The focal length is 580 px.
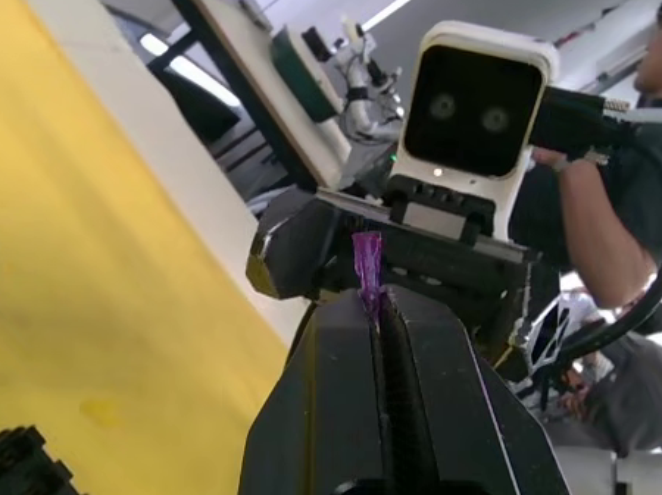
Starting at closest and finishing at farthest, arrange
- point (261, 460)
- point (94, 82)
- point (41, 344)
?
point (261, 460)
point (41, 344)
point (94, 82)

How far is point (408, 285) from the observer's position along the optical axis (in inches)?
7.38

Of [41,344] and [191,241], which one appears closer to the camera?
[41,344]

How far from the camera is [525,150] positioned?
20.1cm

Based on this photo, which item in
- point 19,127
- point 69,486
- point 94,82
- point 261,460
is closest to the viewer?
point 261,460

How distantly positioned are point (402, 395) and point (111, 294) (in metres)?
0.278

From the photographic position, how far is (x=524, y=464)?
0.061 m

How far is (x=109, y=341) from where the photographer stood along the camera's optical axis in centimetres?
29.0

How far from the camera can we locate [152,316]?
33.8 cm

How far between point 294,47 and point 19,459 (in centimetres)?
137.1

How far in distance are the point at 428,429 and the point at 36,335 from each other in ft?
0.759

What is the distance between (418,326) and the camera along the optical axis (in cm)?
7.7

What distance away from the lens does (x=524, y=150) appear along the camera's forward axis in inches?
7.80

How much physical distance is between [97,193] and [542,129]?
0.275 metres

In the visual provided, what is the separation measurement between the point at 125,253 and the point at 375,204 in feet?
0.676

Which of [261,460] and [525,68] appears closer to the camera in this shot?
[261,460]

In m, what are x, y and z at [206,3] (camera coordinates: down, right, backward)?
(-0.476, -0.243, -1.132)

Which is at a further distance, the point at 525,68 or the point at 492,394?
the point at 525,68

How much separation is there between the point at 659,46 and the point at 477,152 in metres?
1.008

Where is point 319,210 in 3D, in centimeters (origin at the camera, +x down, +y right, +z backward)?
(-1.1, -0.3, -17.8)

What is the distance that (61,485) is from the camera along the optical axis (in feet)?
0.571

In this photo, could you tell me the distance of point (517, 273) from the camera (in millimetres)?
179

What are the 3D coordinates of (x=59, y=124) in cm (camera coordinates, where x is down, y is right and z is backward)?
(-8.2, -18.0, -38.0)
